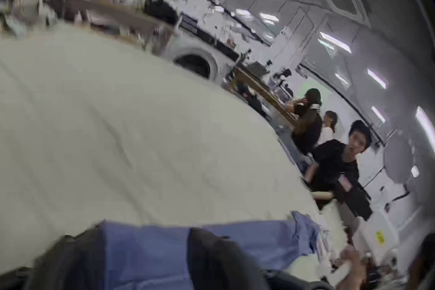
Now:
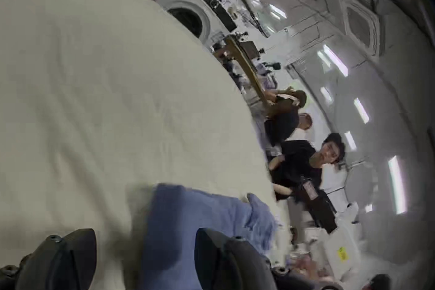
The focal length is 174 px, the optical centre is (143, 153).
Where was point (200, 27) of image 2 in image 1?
[208, 67]
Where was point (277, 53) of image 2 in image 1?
[283, 59]
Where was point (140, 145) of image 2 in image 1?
[187, 204]
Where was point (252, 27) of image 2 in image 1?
[253, 41]
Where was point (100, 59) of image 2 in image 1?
[148, 151]
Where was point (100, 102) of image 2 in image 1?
[158, 183]
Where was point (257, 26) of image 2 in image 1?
[257, 38]
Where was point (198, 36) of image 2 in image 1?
[208, 76]
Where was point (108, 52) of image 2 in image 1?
[151, 142]
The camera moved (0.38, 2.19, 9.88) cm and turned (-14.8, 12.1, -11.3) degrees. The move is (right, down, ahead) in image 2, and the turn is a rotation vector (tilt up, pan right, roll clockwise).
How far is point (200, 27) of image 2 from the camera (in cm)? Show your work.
In image 1: (208, 67)
Lens distortion: too large to triangulate
Depth by eye: about 102.0 cm
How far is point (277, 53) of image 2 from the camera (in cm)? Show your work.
In image 1: (283, 59)
Lens distortion: too large to triangulate
Depth by eye: about 415.9 cm
